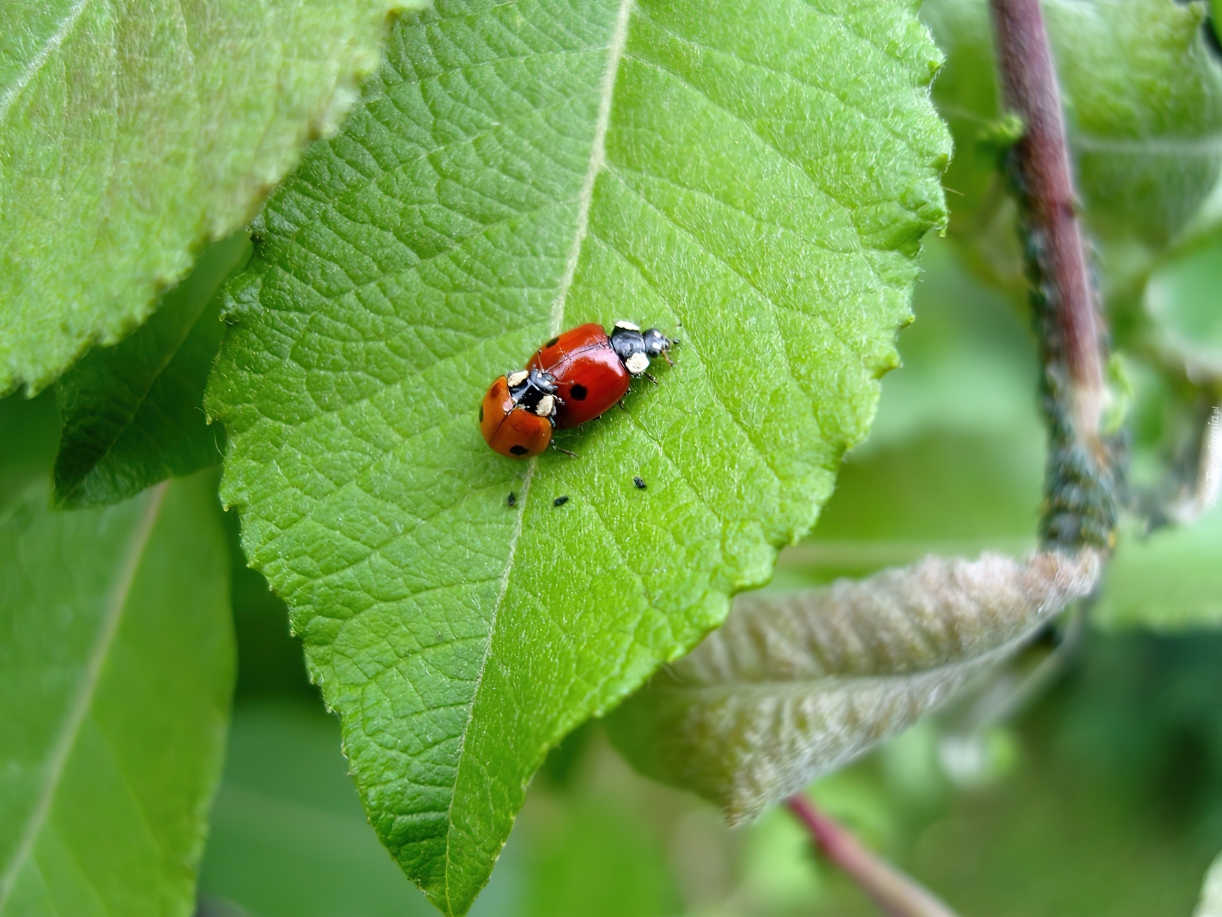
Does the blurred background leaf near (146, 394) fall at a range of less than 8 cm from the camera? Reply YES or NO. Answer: YES.
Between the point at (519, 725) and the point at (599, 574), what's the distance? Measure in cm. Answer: ~0.6 cm.
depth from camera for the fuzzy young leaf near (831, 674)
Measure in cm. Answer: ~6.4 cm.
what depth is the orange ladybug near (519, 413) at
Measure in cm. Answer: ~5.7 cm.
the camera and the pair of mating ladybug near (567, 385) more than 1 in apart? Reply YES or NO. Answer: YES.
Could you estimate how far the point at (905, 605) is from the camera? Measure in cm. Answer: ~6.2 cm.
